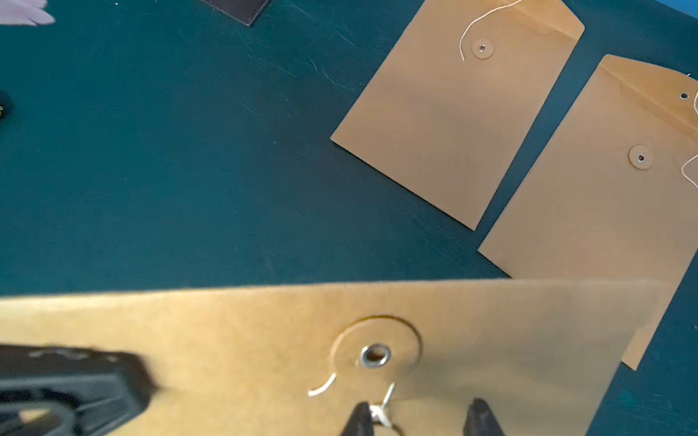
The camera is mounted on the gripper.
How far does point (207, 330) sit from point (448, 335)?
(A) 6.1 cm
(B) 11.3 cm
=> (A)
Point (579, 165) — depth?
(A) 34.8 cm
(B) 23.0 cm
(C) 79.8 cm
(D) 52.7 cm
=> (A)
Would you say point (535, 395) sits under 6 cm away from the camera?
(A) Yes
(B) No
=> (B)
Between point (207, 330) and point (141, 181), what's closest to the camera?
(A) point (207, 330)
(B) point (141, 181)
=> (A)
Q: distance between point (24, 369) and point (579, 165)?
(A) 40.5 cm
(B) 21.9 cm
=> (A)
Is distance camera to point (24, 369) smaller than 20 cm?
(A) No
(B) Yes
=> (B)
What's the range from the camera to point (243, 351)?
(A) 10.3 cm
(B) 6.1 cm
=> (A)
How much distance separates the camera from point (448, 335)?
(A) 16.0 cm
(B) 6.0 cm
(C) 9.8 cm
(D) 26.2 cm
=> (C)
